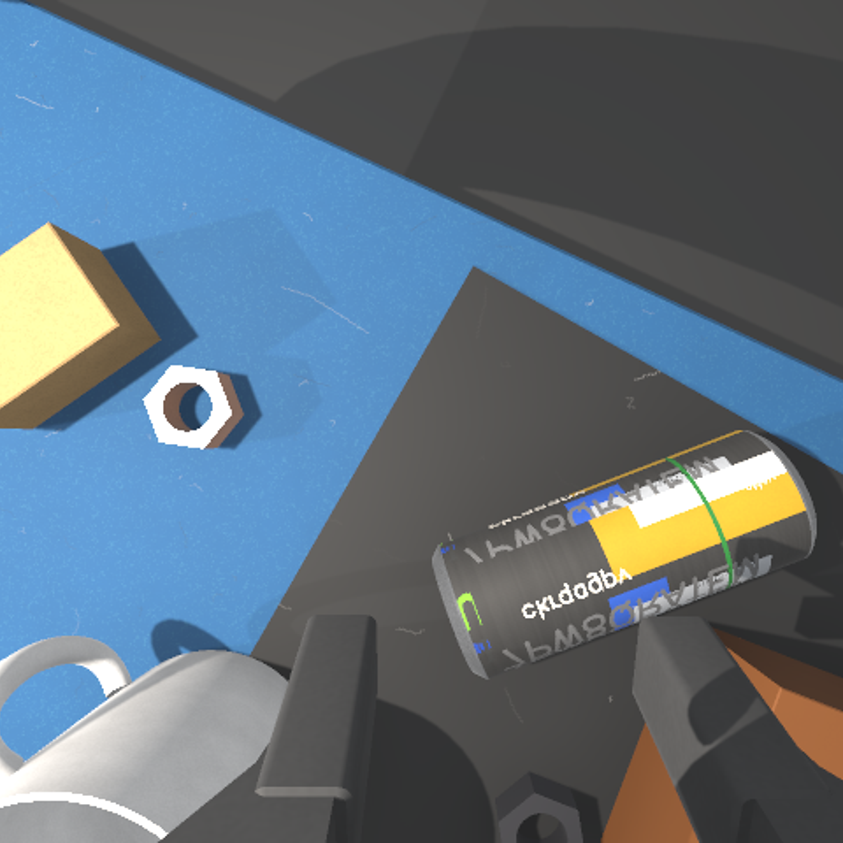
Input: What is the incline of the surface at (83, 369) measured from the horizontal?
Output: 90 deg
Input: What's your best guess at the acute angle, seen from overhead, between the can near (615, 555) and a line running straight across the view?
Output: 21 deg
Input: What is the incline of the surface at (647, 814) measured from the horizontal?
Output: 90 deg
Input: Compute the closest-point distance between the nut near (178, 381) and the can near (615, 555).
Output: 3.9 inches
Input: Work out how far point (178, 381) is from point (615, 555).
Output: 7.2 inches
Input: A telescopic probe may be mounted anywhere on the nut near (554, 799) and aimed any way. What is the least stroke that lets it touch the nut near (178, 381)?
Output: 7.5 inches
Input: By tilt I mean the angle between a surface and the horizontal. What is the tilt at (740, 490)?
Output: 24 deg
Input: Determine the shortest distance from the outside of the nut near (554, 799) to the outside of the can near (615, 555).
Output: 2.1 inches
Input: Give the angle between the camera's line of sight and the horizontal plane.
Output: 88 deg
